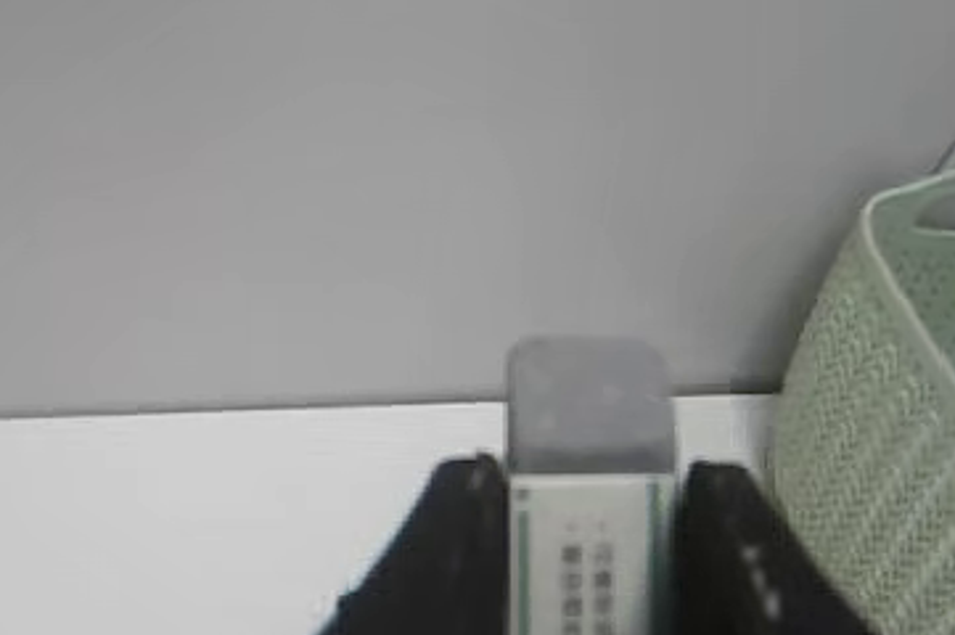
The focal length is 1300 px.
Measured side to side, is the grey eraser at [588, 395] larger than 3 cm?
No.
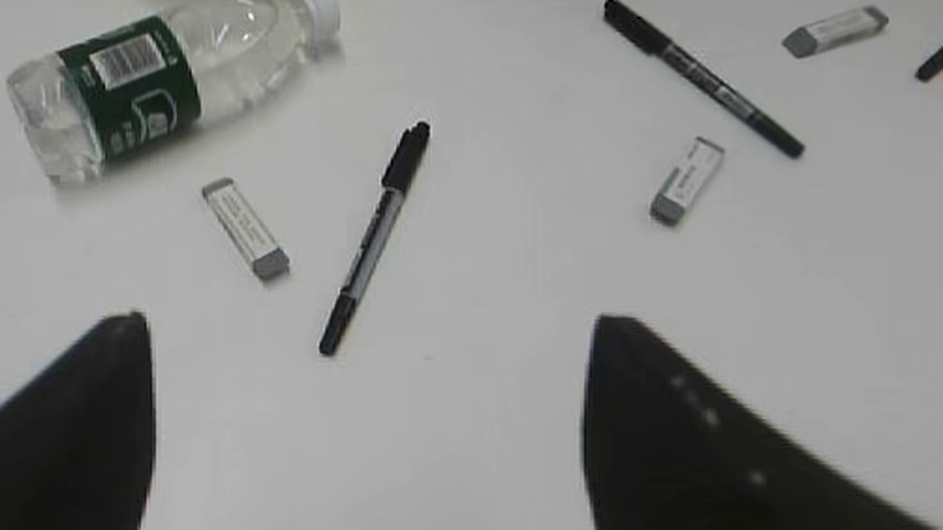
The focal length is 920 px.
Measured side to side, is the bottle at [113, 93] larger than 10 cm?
No.
